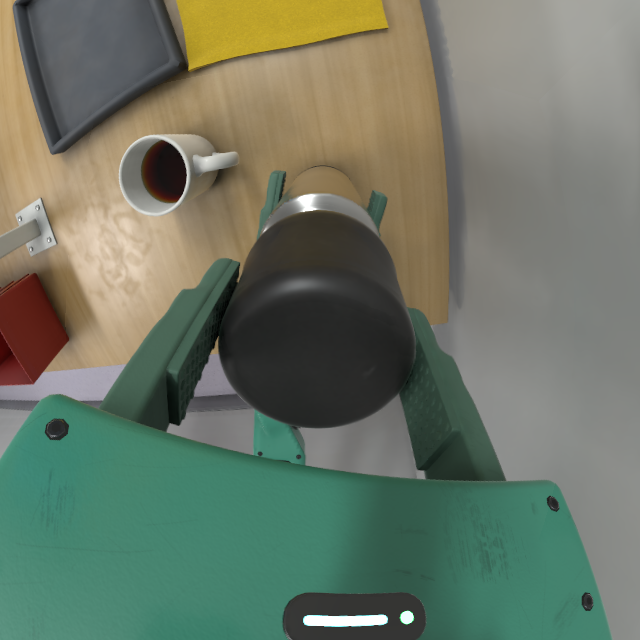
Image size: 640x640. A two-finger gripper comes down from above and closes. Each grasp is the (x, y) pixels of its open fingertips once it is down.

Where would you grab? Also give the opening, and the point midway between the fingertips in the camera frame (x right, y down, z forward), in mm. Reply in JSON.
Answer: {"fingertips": [[183, 206], [196, 129]], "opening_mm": 90, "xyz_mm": [-144, -166, 311]}

